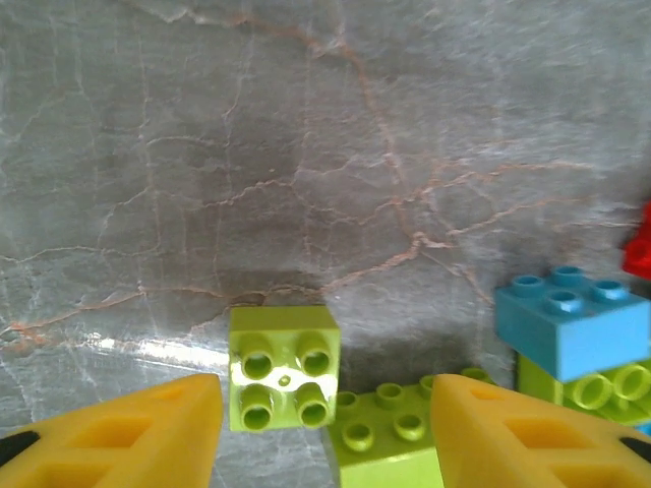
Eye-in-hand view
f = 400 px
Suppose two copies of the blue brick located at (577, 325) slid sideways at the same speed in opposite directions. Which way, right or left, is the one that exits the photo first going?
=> right
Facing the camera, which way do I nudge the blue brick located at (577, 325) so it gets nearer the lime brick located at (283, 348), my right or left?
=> right
